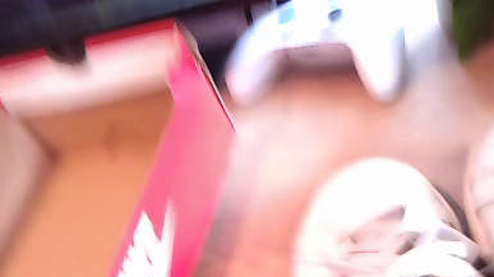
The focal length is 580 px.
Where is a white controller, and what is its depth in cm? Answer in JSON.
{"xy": [318, 29], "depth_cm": 47.8}
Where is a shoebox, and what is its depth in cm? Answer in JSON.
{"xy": [3, 276], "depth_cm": 50.3}
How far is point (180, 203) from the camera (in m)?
0.388
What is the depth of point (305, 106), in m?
0.497
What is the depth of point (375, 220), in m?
0.348
